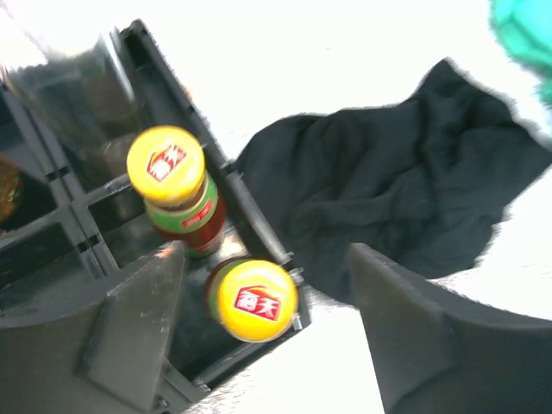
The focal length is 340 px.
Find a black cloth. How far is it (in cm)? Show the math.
Position in the image: (412, 178)
Edge pixels: (375, 109), (436, 277)
Span in the image = sqrt((436 - 375)^2 + (277 - 109)^2) = 179 px
Actual span: about 17.4 cm
Distance = focal length * actual span / span in the image = 340 * 17.4 / 179 = 33.1 cm
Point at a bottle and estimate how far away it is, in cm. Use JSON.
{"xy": [166, 159], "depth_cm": 14.5}
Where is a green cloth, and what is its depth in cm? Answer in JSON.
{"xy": [522, 21], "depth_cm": 42.8}
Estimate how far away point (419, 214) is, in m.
0.301
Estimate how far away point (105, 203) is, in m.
0.258
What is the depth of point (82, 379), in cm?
7.4
